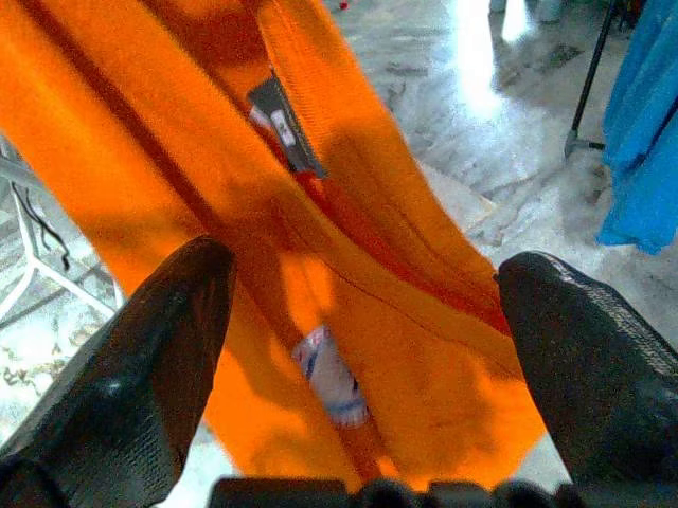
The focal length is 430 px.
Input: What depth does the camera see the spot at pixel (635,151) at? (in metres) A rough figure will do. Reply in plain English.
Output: Along the camera's viewing axis, the spot at pixel (635,151) is 0.69 metres out.
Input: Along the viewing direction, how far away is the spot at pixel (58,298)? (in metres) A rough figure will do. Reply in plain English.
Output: Looking through the camera, the spot at pixel (58,298) is about 1.01 metres away.
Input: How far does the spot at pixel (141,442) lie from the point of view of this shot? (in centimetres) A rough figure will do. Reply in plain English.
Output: The spot at pixel (141,442) has a depth from the camera of 6 centimetres.
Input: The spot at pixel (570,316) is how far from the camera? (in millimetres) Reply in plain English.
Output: Looking through the camera, the spot at pixel (570,316) is about 76 millimetres away.
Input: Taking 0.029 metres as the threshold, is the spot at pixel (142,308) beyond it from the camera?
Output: yes
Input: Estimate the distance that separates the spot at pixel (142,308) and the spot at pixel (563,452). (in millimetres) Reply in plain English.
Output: The vector from the spot at pixel (142,308) to the spot at pixel (563,452) has a length of 76 millimetres.
